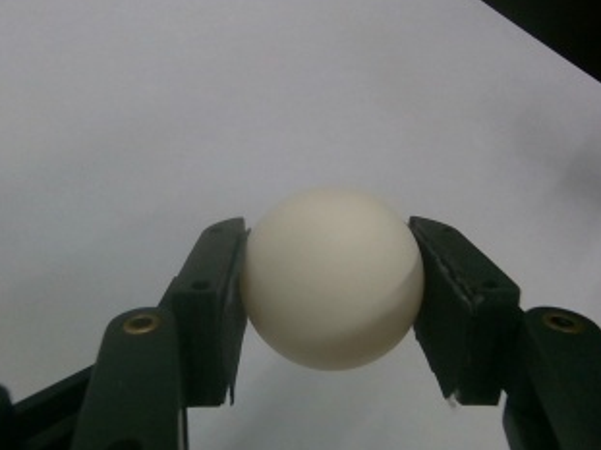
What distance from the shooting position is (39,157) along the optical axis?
0.196 meters

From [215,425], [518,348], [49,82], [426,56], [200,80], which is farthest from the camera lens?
[426,56]

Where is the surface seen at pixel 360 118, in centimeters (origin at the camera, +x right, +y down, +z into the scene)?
(4.1, -7.3, 29.2)

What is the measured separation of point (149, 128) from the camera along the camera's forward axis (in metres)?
0.227

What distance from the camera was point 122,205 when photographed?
0.644ft

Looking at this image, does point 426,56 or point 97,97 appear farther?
point 426,56

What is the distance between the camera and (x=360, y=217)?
0.076m

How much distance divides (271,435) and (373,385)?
5.2 cm

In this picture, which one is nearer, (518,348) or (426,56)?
(518,348)

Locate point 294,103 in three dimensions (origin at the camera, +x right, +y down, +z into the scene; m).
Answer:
(-0.004, -0.080, 0.278)

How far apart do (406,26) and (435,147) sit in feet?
0.522

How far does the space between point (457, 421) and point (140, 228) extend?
0.170 m

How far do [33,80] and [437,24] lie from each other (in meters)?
0.359

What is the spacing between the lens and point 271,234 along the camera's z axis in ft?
0.256

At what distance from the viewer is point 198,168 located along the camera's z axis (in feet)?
0.731

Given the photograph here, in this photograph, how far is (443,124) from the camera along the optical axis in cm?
32.0

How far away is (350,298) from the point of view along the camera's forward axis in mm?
71

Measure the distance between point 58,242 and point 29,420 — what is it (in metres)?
0.133

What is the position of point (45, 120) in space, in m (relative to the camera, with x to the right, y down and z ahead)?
(-0.130, -0.053, 0.208)

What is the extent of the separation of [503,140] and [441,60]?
0.095 meters

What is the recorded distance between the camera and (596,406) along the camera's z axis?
0.152ft

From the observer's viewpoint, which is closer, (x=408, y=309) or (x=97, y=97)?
(x=408, y=309)

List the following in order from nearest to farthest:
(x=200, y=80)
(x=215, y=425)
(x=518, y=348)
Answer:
1. (x=518, y=348)
2. (x=215, y=425)
3. (x=200, y=80)
